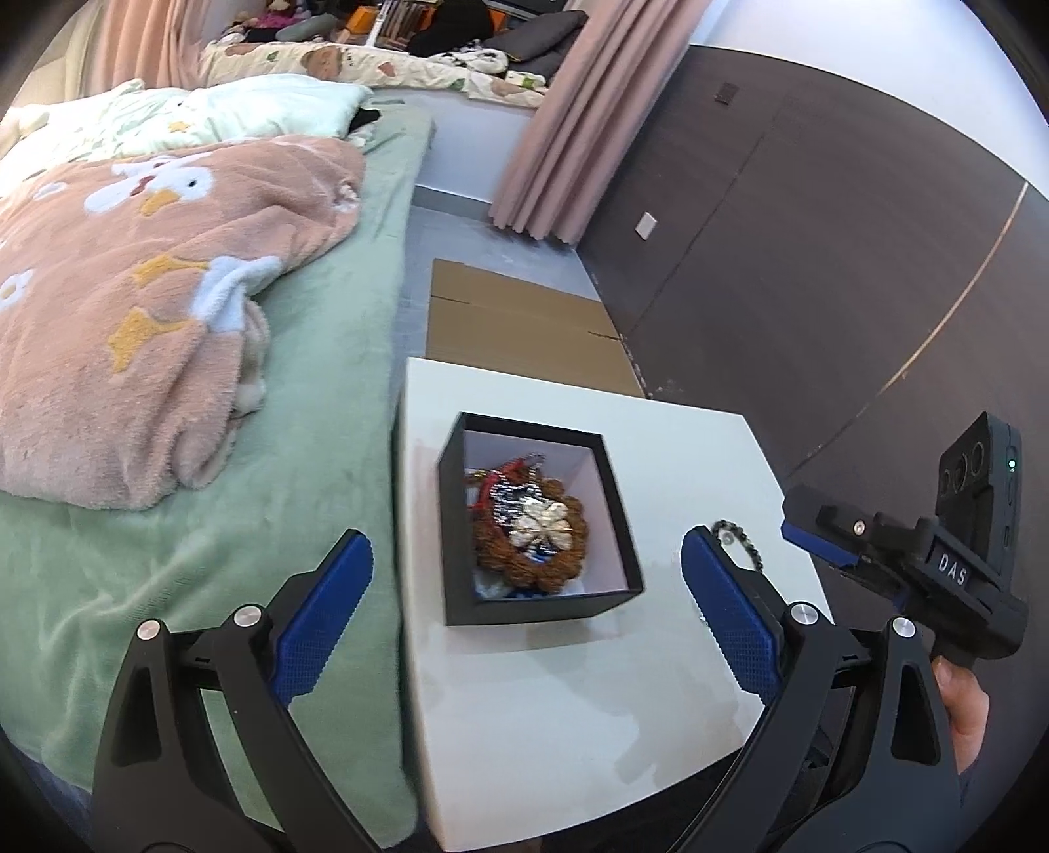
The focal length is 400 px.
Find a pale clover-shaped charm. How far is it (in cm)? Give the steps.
Position in the image: (541, 522)
Edge pixels: (513, 522), (569, 525)
Size in the image = √((569 - 513)² + (525 - 522)²) = 56 px
Physical size ≈ 3.6 cm
Distance from the camera = focal length · physical size / size in the image = 400 · 3.6 / 56 = 25.7 cm
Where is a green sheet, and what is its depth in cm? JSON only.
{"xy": [278, 520], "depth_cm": 21.2}
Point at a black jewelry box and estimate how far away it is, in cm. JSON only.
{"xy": [482, 442], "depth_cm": 26.4}
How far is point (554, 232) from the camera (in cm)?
171.5
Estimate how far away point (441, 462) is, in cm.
27.0
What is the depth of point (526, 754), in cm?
17.5
